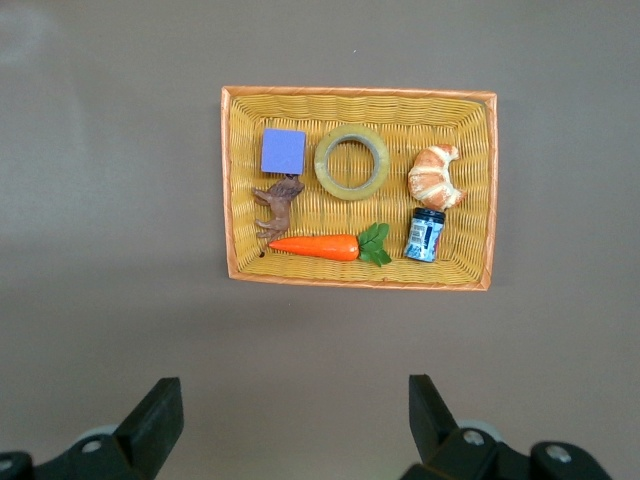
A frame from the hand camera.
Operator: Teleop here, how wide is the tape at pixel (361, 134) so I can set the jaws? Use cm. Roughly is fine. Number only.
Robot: 11
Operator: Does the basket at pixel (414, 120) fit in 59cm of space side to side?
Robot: Yes.
